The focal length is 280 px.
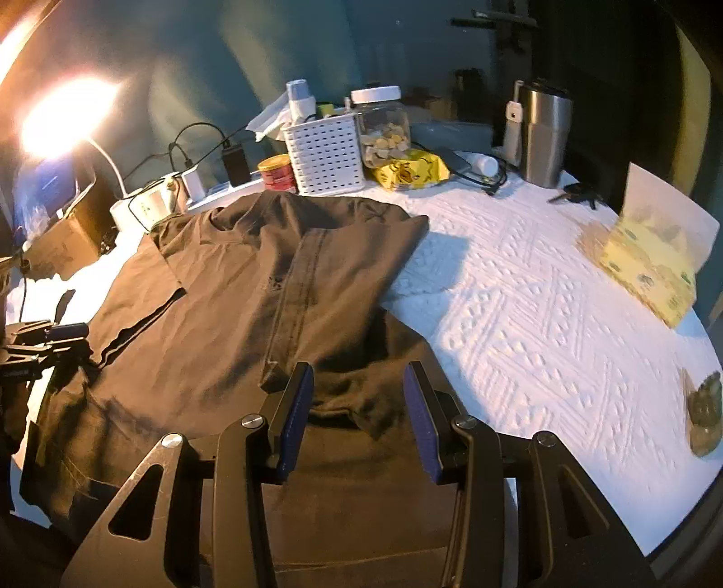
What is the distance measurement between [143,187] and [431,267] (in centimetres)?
58.1

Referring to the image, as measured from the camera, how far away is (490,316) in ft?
0.650

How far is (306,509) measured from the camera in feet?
0.395

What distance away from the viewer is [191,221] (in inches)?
14.06

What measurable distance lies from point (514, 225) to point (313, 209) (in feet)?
0.767

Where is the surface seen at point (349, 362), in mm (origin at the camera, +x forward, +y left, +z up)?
(176, 6, -43)

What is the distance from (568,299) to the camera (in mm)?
192

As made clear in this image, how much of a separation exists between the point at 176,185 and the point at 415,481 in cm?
50.5

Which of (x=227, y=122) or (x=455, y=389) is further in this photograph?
(x=227, y=122)

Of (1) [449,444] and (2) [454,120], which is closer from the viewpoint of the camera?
(1) [449,444]

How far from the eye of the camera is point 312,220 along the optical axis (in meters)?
0.299

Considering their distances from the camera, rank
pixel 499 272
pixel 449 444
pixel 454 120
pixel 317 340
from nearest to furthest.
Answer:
pixel 449 444
pixel 317 340
pixel 499 272
pixel 454 120

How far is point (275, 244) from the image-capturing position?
27.5 cm

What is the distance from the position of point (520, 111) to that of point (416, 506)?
1.472 feet

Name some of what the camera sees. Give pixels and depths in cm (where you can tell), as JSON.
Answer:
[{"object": "white perforated basket", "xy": [326, 154], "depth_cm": 33.5}, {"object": "shirt", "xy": [253, 308], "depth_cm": 22.4}, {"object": "yellow packet", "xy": [409, 170], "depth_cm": 33.2}, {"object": "lamp", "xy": [59, 118]}, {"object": "jar", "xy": [384, 127], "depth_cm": 31.5}, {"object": "steel tumbler", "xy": [542, 136], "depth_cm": 28.0}]

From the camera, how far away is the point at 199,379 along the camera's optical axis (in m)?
0.189

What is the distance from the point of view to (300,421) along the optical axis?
8.7 cm

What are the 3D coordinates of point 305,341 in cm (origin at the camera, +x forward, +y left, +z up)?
(19.3, 3.7, -3.2)
